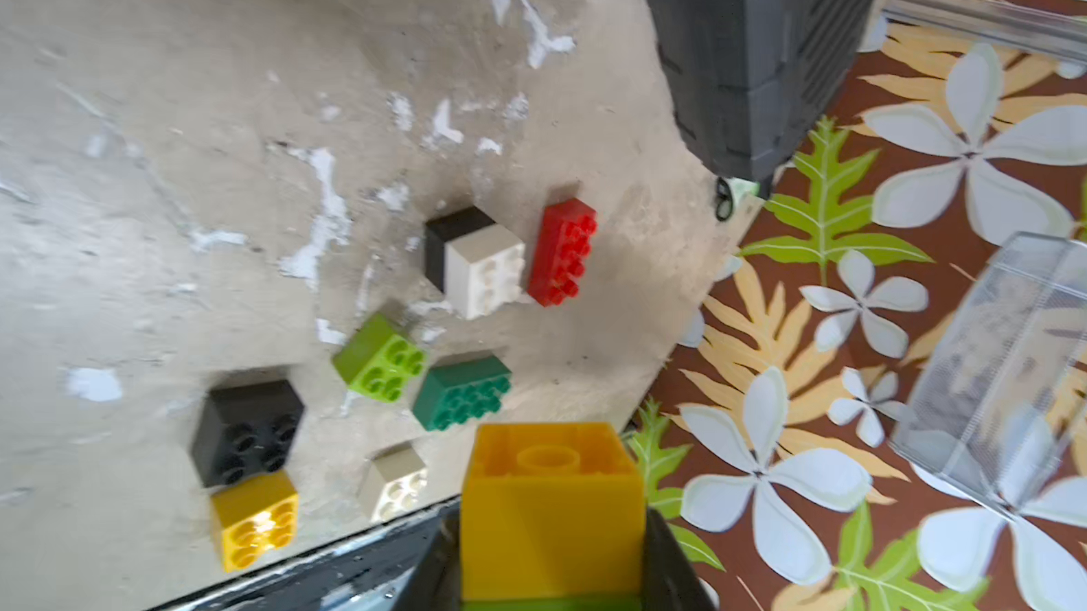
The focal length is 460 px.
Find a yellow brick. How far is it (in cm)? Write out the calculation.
Position in the image: (555, 485)
Endpoints: (460, 512), (644, 511)
Span in pixels = √((644 − 460)² + (512 − 511)²) = 184 px
True span ≈ 3.2 cm
Depth = focal length × true span / span in pixels = 460 × 3.2 / 184 = 8.0 cm
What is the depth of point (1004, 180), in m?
0.61
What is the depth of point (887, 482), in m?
0.61
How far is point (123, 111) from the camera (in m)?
0.13
